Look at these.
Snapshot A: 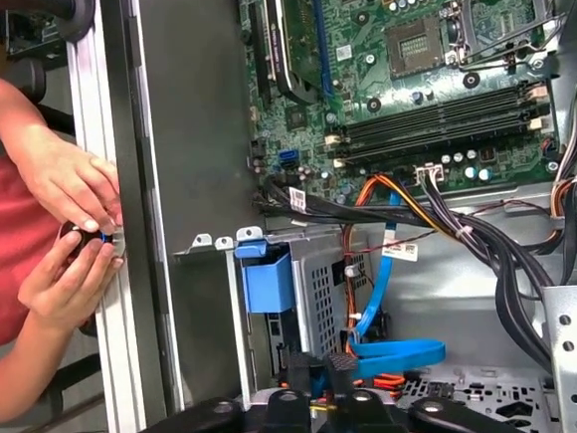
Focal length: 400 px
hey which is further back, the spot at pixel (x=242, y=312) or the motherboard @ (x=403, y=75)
the motherboard @ (x=403, y=75)

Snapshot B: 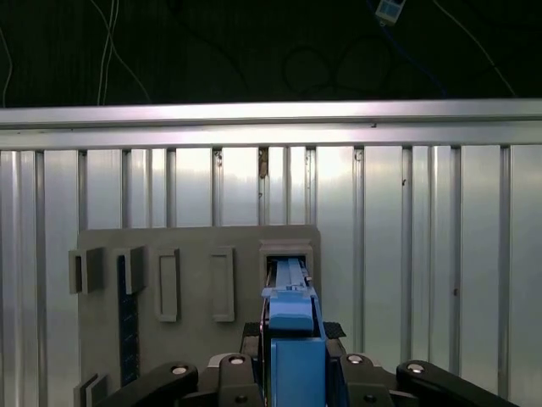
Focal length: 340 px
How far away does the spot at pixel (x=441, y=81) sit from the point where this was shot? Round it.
107 centimeters

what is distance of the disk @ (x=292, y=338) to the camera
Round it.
13 centimeters

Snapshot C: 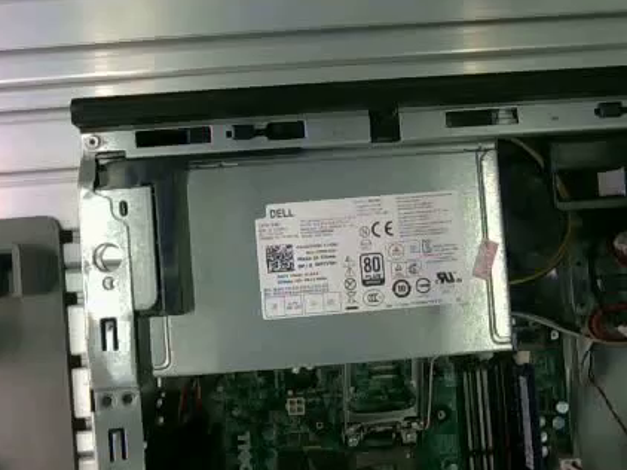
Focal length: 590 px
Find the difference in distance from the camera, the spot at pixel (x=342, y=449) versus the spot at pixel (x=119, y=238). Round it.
15 centimeters

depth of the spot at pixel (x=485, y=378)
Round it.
36 centimeters

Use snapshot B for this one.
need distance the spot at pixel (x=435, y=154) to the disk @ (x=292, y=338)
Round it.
22 centimeters

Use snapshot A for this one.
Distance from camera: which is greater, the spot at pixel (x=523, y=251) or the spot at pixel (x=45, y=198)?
the spot at pixel (x=45, y=198)

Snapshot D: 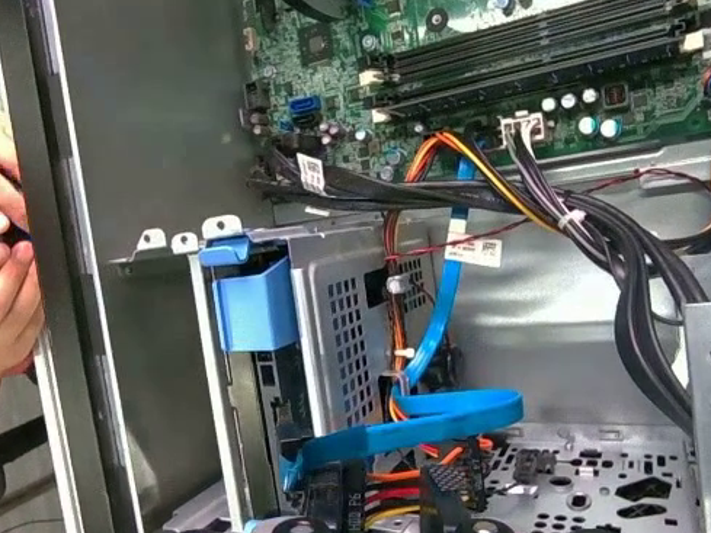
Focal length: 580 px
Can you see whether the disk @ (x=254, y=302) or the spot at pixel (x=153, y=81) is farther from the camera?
the spot at pixel (x=153, y=81)

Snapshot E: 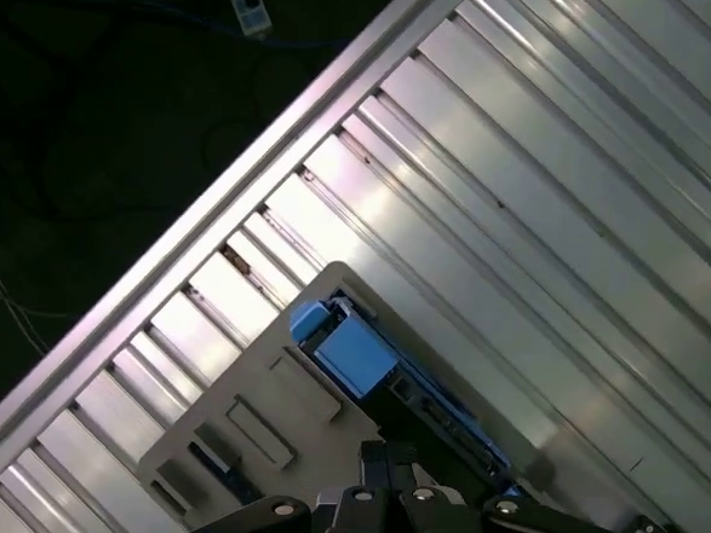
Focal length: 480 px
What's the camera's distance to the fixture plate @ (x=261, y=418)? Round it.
33 centimeters

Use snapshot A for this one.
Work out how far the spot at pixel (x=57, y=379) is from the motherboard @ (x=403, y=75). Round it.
86 centimeters

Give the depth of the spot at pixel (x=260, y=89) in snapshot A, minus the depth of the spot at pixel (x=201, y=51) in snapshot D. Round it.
6 centimeters

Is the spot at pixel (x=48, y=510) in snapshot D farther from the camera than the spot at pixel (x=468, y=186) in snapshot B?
yes

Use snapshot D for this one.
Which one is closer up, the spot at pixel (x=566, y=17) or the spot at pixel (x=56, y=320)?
the spot at pixel (x=56, y=320)

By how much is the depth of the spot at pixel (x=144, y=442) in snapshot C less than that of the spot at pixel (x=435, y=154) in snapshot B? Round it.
8 centimeters

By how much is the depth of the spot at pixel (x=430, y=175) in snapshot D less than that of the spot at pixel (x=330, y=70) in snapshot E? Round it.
5 centimeters

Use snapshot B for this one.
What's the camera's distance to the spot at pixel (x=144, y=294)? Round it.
28 centimeters

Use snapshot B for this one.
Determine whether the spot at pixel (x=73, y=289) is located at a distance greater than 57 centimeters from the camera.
no

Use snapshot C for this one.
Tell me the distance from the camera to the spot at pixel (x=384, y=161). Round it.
22 centimeters

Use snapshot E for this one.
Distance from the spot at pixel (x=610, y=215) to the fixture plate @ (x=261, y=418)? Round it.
29 centimeters

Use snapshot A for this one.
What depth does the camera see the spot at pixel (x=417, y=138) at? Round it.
31 centimeters

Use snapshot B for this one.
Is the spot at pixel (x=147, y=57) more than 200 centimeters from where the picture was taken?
no

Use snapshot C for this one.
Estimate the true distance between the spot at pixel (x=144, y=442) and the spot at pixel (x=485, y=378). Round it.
23 centimeters

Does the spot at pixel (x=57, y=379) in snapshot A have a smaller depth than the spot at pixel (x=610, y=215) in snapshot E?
no

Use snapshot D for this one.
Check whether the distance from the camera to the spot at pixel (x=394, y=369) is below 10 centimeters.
no

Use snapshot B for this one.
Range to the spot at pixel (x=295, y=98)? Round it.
110 centimeters

